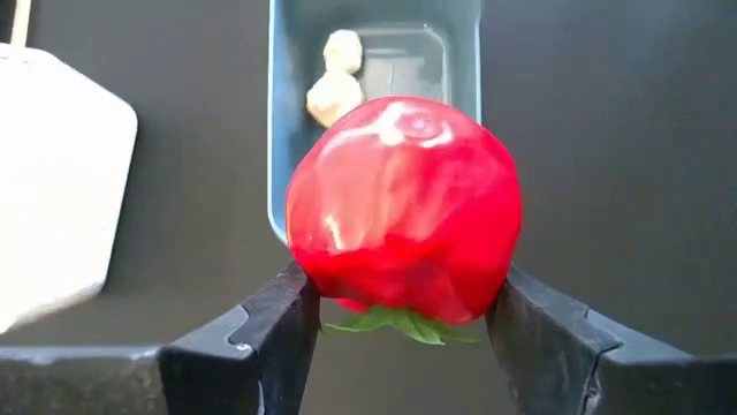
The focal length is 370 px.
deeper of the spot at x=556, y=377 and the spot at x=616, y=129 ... the spot at x=616, y=129
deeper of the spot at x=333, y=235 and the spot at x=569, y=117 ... the spot at x=569, y=117
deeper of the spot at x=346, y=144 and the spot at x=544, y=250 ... the spot at x=544, y=250
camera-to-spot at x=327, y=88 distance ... 0.283 meters
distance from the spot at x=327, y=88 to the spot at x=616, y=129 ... 0.234 meters
